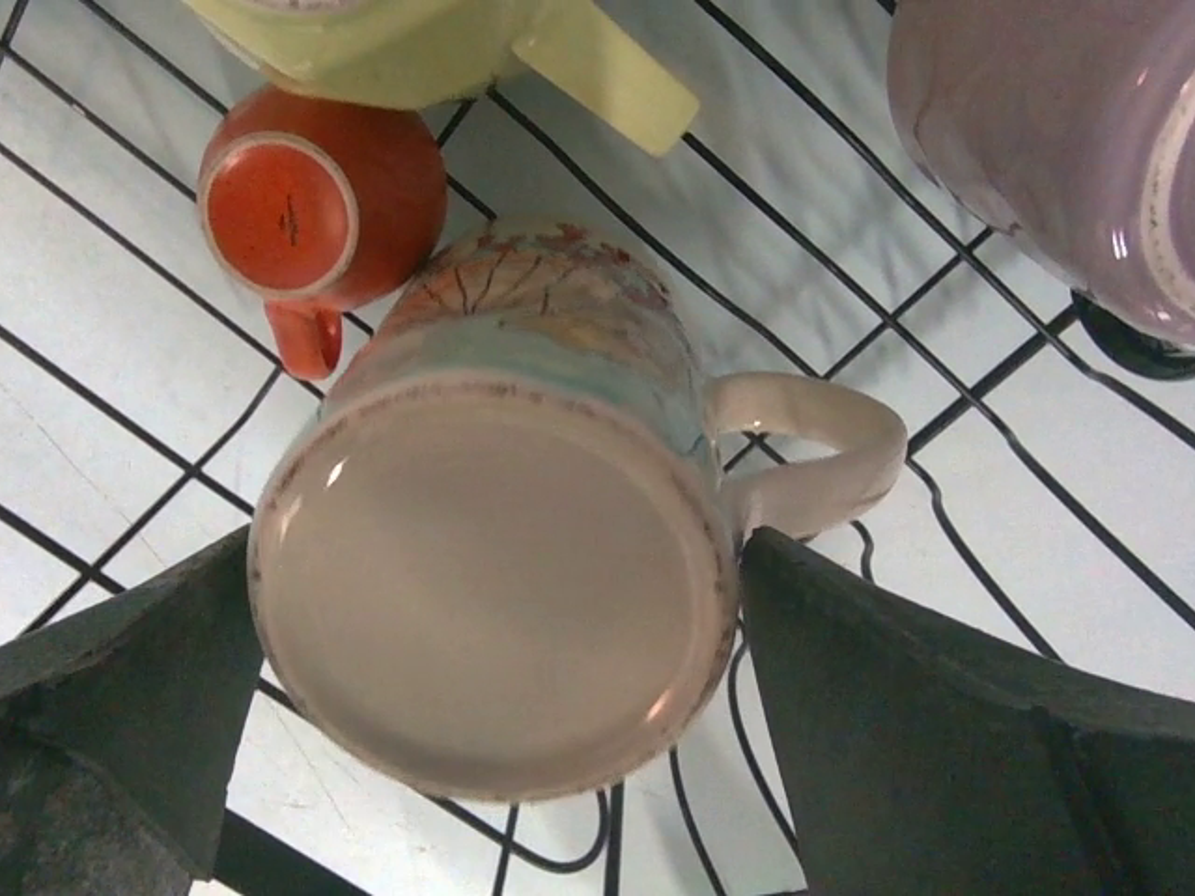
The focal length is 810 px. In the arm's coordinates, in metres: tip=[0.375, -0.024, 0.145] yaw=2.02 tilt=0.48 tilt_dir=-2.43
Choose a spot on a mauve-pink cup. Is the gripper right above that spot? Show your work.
Mauve-pink cup: pixel (1117, 150)
Where the gripper would land: (506, 539)
Offset right in the picture: about 0.095 m
Offset up in the picture: about 0.068 m
Picture right, in the arm's axes = (cos(yaw), sin(yaw)) = (cos(2.02), sin(2.02)) = (-0.434, 0.901)
Picture up, in the arm's axes = (-sin(yaw), cos(yaw)) = (-0.901, -0.434)
Move = offset right * picture right + offset up * picture up = 0.095 * (-0.434, 0.901) + 0.068 * (-0.901, -0.434) = (-0.102, 0.056) m
Goal = tip + move = (0.375, -0.024) + (-0.102, 0.056) = (0.273, 0.032) m
Distance to move = sqrt((-0.102)^2 + 0.056^2) = 0.116 m
Lined up (within 0.02 m)? 0.116 >= 0.02, so no
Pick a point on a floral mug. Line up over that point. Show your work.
Floral mug: pixel (501, 542)
Where the gripper would land: (506, 539)
Offset right in the picture: about 0.004 m
Offset up in the picture: about 0.017 m
Picture right, in the arm's axes = (cos(yaw), sin(yaw)) = (cos(2.02), sin(2.02)) = (-0.434, 0.901)
Picture up, in the arm's axes = (-sin(yaw), cos(yaw)) = (-0.901, -0.434)
Move = offset right * picture right + offset up * picture up = 0.004 * (-0.434, 0.901) + 0.017 * (-0.901, -0.434) = (-0.017, -0.004) m
Goal = tip + move = (0.375, -0.024) + (-0.017, -0.004) = (0.358, -0.028) m
Distance to move = sqrt((-0.017)^2 + (-0.004)^2) = 0.017 m
Lined up before moving (within 0.02 m)? 0.017 < 0.02, so yes
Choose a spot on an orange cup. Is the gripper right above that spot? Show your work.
Orange cup: pixel (318, 196)
Where the gripper would land: (506, 539)
Offset right in the picture: about -0.052 m
Offset up in the picture: about 0.053 m
Picture right, in the arm's axes = (cos(yaw), sin(yaw)) = (cos(2.02), sin(2.02)) = (-0.434, 0.901)
Picture up, in the arm's axes = (-sin(yaw), cos(yaw)) = (-0.901, -0.434)
Move = offset right * picture right + offset up * picture up = -0.052 * (-0.434, 0.901) + 0.053 * (-0.901, -0.434) = (-0.025, -0.070) m
Goal = tip + move = (0.375, -0.024) + (-0.025, -0.070) = (0.350, -0.094) m
Distance to move = sqrt((-0.025)^2 + (-0.070)^2) = 0.074 m
Lined up (within 0.02 m)? 0.074 >= 0.02, so no
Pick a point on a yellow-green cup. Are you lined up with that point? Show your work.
Yellow-green cup: pixel (426, 36)
Where the gripper would land: (506, 539)
Offset right in the picture: about -0.015 m
Offset up in the picture: about 0.085 m
Picture right, in the arm's axes = (cos(yaw), sin(yaw)) = (cos(2.02), sin(2.02)) = (-0.434, 0.901)
Picture up, in the arm's axes = (-sin(yaw), cos(yaw)) = (-0.901, -0.434)
Move = offset right * picture right + offset up * picture up = -0.015 * (-0.434, 0.901) + 0.085 * (-0.901, -0.434) = (-0.070, -0.050) m
Goal = tip + move = (0.375, -0.024) + (-0.070, -0.050) = (0.305, -0.074) m
Distance to move = sqrt((-0.070)^2 + (-0.050)^2) = 0.086 m
Lined up (within 0.02 m)? 0.086 >= 0.02, so no
